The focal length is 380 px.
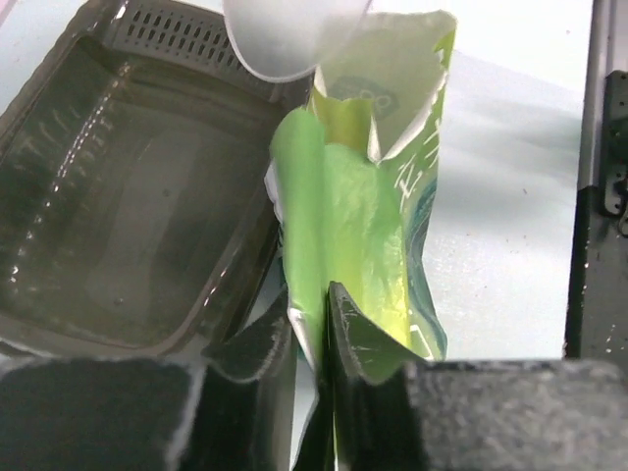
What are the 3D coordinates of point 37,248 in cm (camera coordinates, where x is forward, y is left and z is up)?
(37.3, 27.5, -1.0)

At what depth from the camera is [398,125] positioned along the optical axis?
0.663ft

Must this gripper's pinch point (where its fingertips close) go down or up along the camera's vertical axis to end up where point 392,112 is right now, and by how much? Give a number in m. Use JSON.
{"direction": "up", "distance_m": 0.085}

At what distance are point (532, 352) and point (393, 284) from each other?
30.5 cm

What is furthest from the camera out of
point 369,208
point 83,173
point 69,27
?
point 83,173

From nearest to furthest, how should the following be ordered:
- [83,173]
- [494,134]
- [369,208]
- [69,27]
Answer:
[369,208]
[69,27]
[83,173]
[494,134]

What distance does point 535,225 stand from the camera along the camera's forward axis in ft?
1.413

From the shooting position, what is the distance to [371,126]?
0.181 metres

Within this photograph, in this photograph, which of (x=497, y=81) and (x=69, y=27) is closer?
(x=69, y=27)

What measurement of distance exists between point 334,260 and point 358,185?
0.038m

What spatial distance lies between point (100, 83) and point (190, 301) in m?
0.253

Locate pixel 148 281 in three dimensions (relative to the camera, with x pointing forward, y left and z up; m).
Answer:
(0.376, 0.166, -0.042)

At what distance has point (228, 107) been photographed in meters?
0.422

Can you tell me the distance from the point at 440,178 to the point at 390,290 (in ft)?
0.985

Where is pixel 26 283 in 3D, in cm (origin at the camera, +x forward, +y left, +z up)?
(36.2, 27.8, -4.3)

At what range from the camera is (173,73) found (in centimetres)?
39.5

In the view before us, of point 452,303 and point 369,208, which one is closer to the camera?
point 369,208

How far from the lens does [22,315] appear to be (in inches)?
13.47

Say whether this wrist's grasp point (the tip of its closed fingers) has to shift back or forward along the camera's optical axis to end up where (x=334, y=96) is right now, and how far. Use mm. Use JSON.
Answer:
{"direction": "forward", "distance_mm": 63}

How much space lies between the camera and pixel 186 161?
410 millimetres

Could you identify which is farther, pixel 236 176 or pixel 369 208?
pixel 236 176

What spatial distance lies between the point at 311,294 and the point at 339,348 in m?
0.029

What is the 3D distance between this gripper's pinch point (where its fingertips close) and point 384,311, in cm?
3.9

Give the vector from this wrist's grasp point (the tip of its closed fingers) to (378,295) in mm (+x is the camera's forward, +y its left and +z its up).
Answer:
(19, -29, -7)

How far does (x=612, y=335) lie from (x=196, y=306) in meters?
0.421

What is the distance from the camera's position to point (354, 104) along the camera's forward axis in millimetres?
186

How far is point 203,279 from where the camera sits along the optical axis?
0.381 metres
